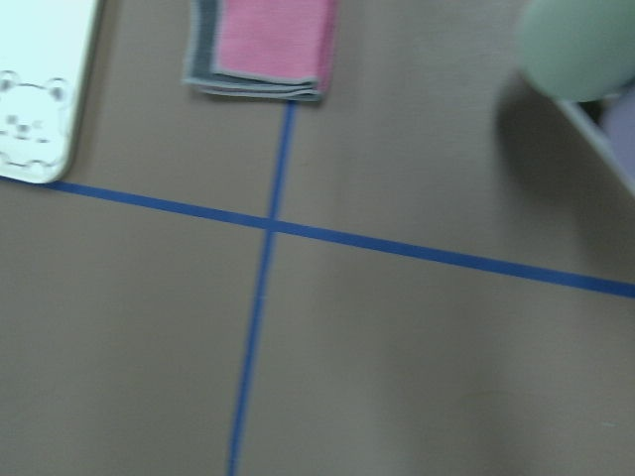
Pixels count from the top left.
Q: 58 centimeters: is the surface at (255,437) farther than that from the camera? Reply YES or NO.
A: NO.
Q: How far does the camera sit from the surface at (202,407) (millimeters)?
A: 414 millimeters from the camera.
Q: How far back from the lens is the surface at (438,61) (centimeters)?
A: The camera is 37 centimeters from the surface at (438,61).
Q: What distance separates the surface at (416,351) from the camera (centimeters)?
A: 37 centimeters.
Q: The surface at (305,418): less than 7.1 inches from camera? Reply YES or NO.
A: NO.
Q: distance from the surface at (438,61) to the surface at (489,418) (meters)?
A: Straight line: 0.28 meters.
